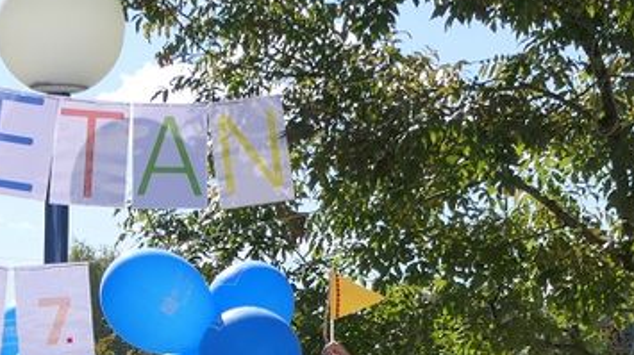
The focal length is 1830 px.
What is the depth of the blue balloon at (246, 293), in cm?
540.6
